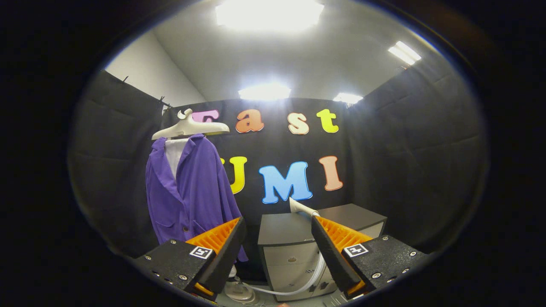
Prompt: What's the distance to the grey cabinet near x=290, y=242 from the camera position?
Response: 380 millimeters

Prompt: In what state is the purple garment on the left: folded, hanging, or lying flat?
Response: Hanging

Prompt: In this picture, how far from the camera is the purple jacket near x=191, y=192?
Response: 395 millimeters

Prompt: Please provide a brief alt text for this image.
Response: Fisheye view from a gripper facing a purple jacket, a grey cabinet and colourful letters on a dark wall.

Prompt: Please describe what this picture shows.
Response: A wide-angle view between two black and orange gripper fingers shows a purple jacket on the left, a grey cabinet with a pale hose in front of it, and colourful letters mounted on a black backdrop.

